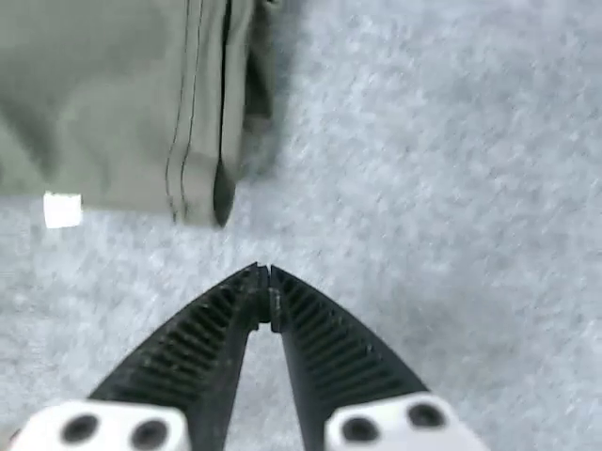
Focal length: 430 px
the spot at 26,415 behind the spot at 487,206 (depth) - 5 centimeters
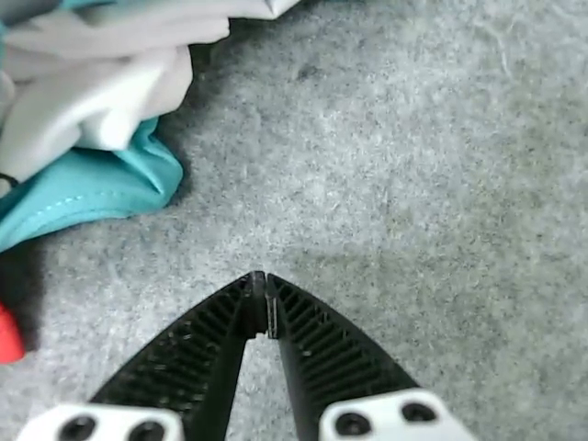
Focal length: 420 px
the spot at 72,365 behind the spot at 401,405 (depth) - 7 centimeters
